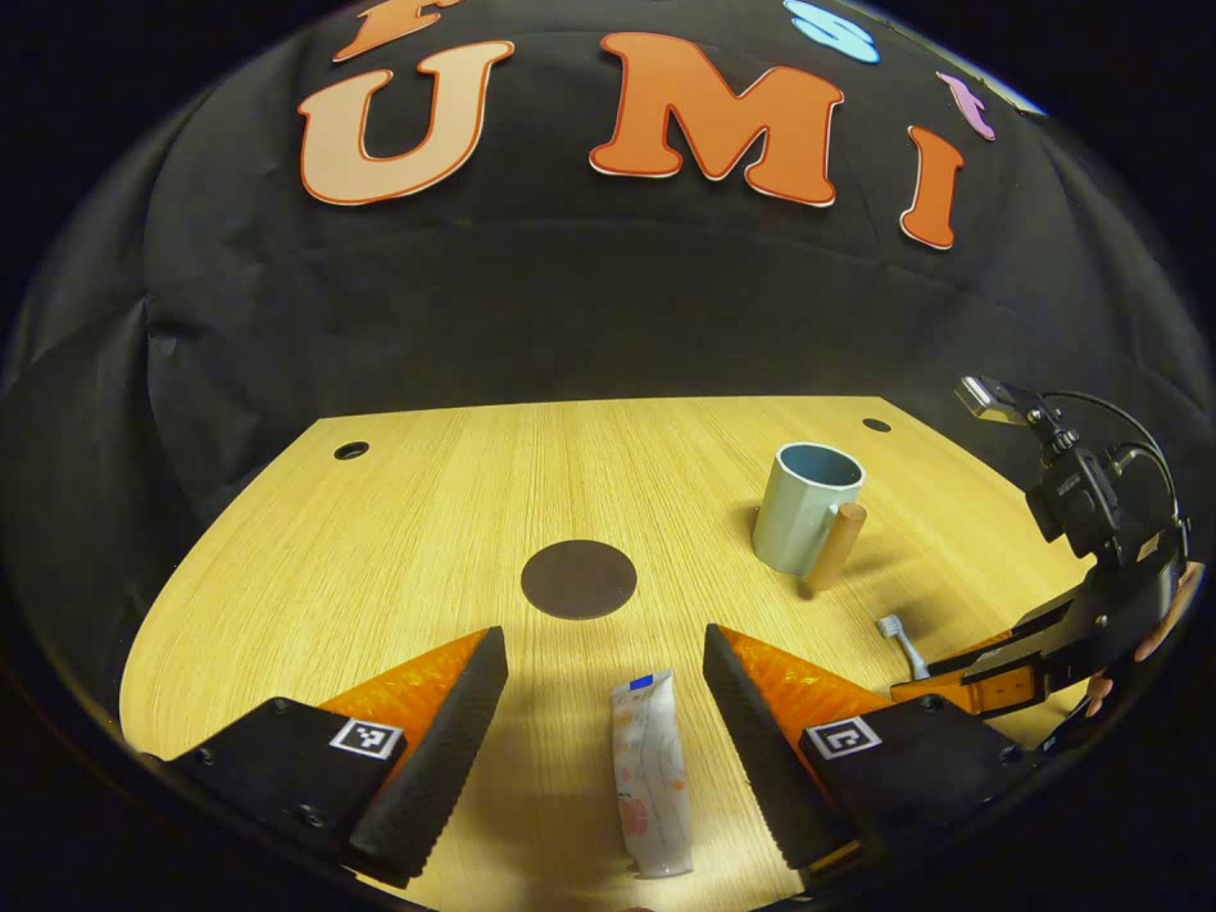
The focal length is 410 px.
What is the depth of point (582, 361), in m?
0.587
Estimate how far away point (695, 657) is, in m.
0.219
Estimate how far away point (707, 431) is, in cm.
49.8
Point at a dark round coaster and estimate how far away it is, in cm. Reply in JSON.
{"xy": [580, 577], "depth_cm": 28.2}
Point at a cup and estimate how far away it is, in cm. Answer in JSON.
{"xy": [806, 509], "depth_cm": 25.0}
